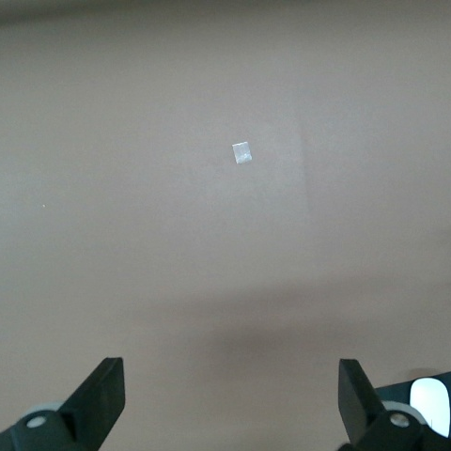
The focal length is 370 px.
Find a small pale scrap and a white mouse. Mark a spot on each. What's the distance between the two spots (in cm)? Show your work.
Small pale scrap: at (240, 149), depth ~ 55.9 cm
White mouse: at (430, 399), depth ~ 55.2 cm
Difference in the image plane ~ 48.1 cm
Depth difference = 55.9 - 55.2 = 0.7 cm
Total distance = sqrt(difference in the image plane**2 + depth difference**2) = sqrt(48.1**2 + 0.7**2) = 48.1 cm
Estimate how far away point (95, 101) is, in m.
0.565
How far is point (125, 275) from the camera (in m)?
0.575
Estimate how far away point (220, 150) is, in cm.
56.0
